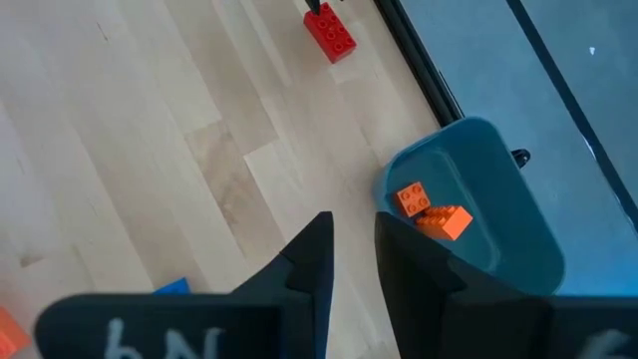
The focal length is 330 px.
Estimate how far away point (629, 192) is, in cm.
149.1
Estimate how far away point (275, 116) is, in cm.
37.9
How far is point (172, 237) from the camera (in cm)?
34.1
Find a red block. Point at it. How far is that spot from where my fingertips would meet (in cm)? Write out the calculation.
Where the fingertips would meet: pixel (347, 235), depth ≈ 10.9 cm
Red block: pixel (324, 25), depth ≈ 38.3 cm
Forward = object depth - fingertip depth = 38.3 - 10.9 = 27.4 cm
Right of the fingertips ≈ 0.0 cm
Down from the fingertips ≈ -20.2 cm
Straight-line distance = sqrt(forward^2 + right^2 + down^2) = sqrt(27.4^2 + 0.0^2 + (-20.2)^2) = 34.0 cm
